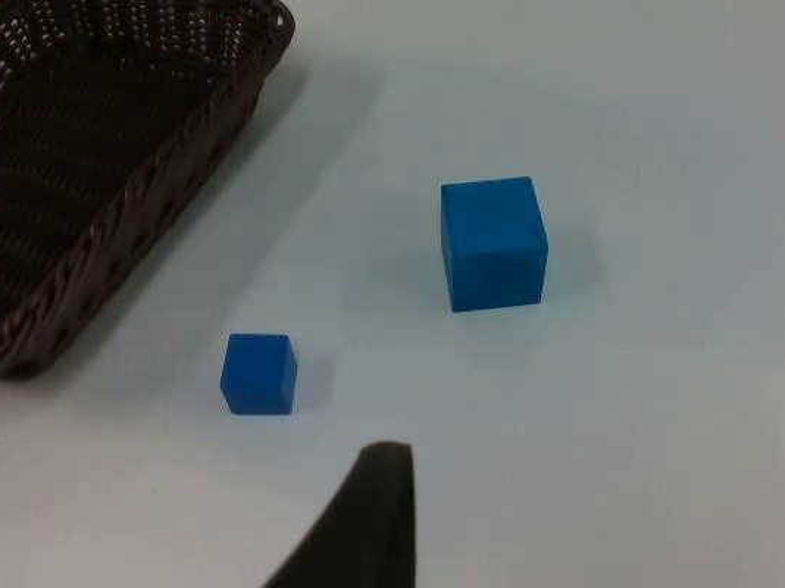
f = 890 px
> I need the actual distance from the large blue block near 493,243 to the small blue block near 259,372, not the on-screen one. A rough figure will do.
130 millimetres.
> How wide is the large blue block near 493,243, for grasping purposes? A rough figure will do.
53 millimetres.
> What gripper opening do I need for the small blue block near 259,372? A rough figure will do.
36 millimetres.
